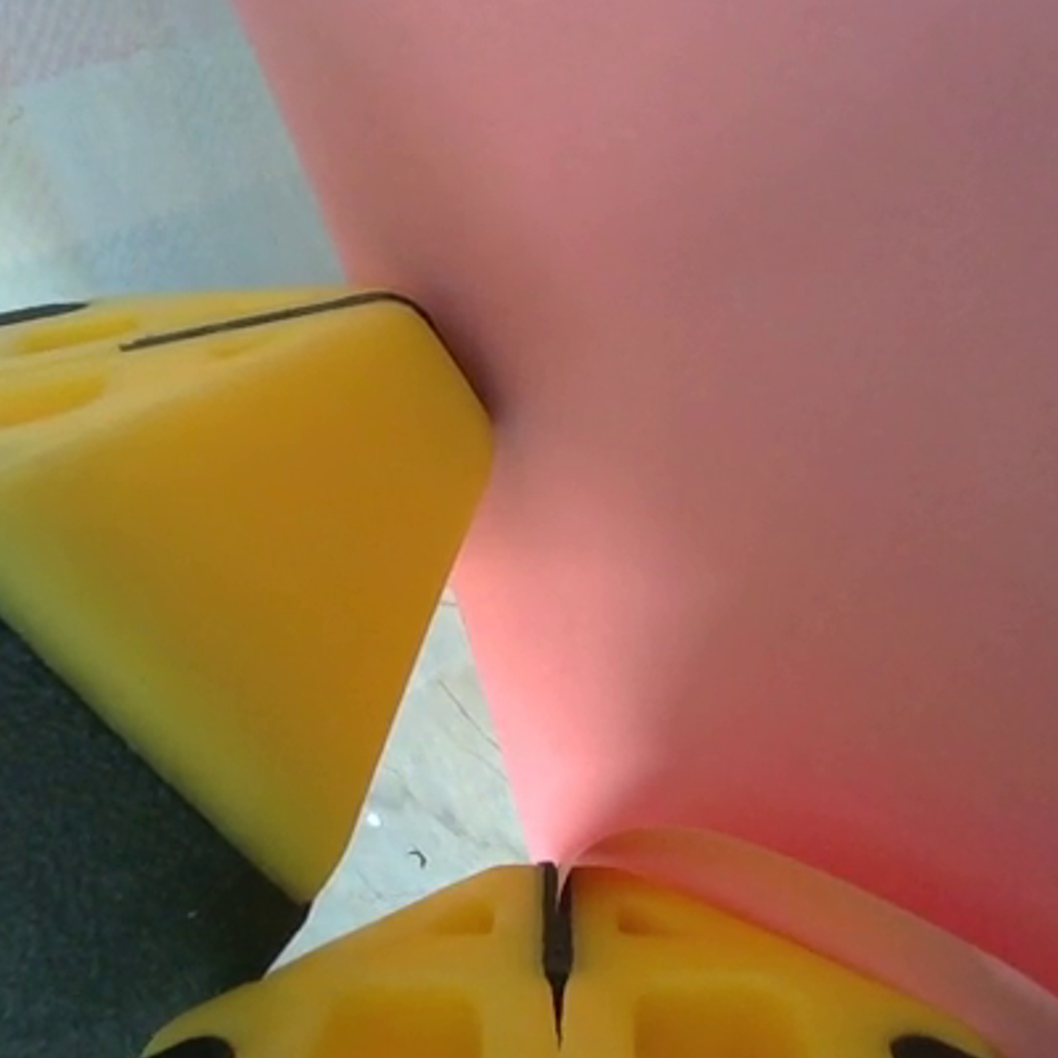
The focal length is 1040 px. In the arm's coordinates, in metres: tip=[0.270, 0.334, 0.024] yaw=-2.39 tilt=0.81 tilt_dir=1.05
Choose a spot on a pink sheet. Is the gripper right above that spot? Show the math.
Pink sheet: at (905, 265)
Spot straight below the gripper: (635, 854)
Offset right in the picture ≈ 0.014 m
Offset up in the picture ≈ 0.063 m
Picture right, in the arm's axes = (cos(yaw), sin(yaw)) = (cos(-2.39), sin(-2.39)) = (-0.731, -0.683)
Picture up, in the arm's axes = (-sin(yaw), cos(yaw)) = (0.683, -0.731)
Move = offset right · picture right + offset up · picture up = 0.014 · (-0.731, -0.683) + 0.063 · (0.683, -0.731) = (0.033, -0.056) m
New position = tip + move = (0.270, 0.334) + (0.033, -0.056) = (0.303, 0.278) m
Length of the move = √(0.033² + (-0.056)²) = 0.065 m
Lined up (within 0.02 m)? 0.065 ≥ 0.02, so no
